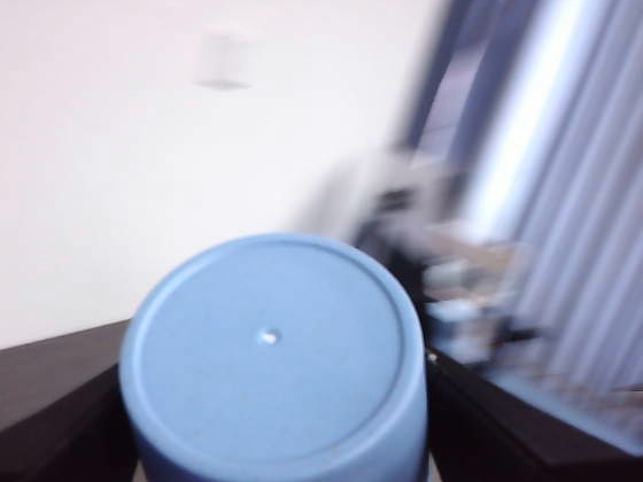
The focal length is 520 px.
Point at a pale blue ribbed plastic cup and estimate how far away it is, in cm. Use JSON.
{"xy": [271, 360], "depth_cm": 9.3}
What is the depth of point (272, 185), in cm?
115.8
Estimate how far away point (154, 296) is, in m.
0.10
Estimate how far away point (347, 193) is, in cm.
143.1
